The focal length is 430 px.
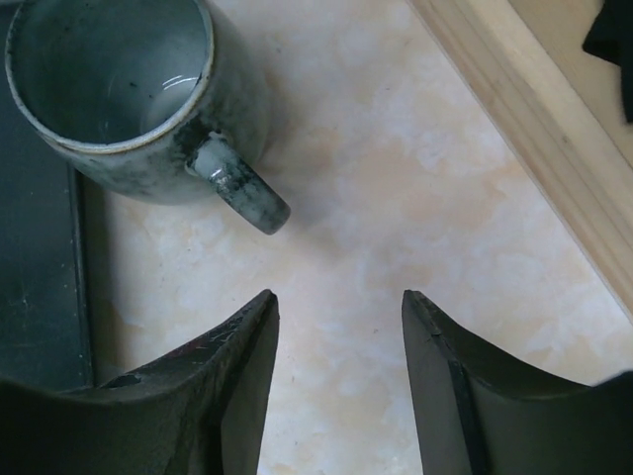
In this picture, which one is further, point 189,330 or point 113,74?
point 189,330

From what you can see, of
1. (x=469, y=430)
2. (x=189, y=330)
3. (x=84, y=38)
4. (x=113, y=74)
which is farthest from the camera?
(x=189, y=330)

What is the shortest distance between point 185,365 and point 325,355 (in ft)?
0.502

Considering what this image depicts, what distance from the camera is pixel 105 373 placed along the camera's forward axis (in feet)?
0.795

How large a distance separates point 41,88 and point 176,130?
0.063 m

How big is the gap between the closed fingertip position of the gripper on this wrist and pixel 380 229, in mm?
93

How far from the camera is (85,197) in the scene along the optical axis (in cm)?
25.4

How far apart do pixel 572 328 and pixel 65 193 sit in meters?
0.291

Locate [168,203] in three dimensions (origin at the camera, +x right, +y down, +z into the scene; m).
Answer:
(-0.069, -0.016, 0.208)

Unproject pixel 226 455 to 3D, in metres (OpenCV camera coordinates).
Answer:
(-0.017, 0.043, 0.084)

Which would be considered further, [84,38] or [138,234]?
[138,234]

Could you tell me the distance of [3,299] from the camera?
253 mm

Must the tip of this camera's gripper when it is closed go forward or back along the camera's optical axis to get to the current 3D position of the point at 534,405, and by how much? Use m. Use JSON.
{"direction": "back", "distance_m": 0.104}

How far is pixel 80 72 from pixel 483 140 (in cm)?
20.1

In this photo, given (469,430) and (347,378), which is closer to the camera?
(469,430)

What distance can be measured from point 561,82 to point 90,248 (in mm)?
256

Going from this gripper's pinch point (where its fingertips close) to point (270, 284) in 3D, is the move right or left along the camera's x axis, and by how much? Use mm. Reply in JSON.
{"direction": "left", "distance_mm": 34}

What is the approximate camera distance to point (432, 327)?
105mm

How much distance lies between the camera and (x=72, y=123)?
0.188 metres

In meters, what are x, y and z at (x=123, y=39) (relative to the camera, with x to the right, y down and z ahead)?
(-0.089, -0.091, 0.205)

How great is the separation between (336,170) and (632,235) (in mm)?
146

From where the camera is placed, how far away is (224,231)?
243 millimetres

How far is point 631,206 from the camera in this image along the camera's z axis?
0.170 metres

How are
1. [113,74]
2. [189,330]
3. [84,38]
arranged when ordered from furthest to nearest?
[189,330] > [113,74] > [84,38]

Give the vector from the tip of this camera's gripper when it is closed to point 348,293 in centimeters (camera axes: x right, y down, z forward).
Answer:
(0.8, 0.9, 8.3)

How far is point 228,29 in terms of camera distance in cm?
17.8

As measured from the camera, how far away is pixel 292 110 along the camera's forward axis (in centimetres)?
24.6
